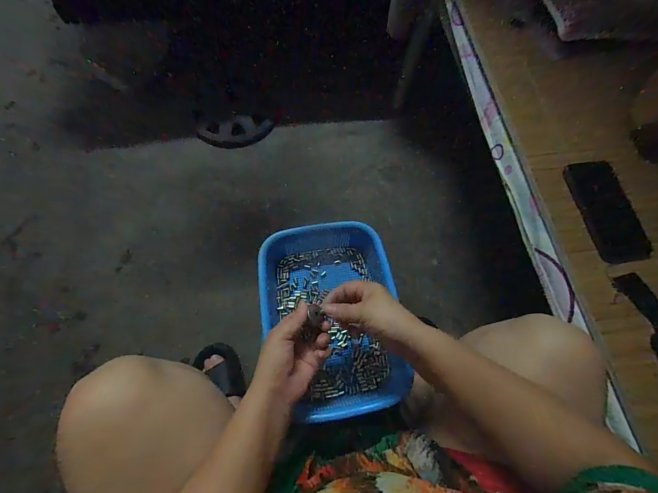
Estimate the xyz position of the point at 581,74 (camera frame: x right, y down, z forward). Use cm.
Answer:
(47.8, -32.6, 56.9)

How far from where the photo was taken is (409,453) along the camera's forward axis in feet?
1.301

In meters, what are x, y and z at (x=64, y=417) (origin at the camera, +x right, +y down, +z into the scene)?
(-0.261, 0.170, 0.297)

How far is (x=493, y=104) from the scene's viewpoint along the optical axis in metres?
0.565

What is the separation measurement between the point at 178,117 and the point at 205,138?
0.094 metres

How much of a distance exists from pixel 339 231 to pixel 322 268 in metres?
0.079

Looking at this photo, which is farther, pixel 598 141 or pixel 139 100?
pixel 139 100

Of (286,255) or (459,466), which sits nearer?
(459,466)

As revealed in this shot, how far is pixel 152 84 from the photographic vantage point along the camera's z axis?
2.863ft

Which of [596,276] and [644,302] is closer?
[644,302]

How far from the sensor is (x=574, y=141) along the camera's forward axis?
0.579 metres

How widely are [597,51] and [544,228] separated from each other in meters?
0.361

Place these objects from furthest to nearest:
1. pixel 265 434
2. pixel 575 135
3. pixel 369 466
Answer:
pixel 575 135, pixel 369 466, pixel 265 434

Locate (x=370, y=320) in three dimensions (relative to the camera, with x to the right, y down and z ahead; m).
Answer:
(0.049, 0.086, 0.353)

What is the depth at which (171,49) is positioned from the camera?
84.4 centimetres

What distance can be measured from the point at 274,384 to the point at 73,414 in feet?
0.636

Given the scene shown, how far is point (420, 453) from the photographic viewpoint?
15.48 inches

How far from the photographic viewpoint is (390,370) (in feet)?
1.568

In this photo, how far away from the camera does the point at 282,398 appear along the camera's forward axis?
0.340 metres

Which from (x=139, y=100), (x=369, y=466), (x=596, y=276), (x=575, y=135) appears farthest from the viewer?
(x=139, y=100)

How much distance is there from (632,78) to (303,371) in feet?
2.287

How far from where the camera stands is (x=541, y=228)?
1.559 feet

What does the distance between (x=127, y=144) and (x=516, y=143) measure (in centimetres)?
99.9
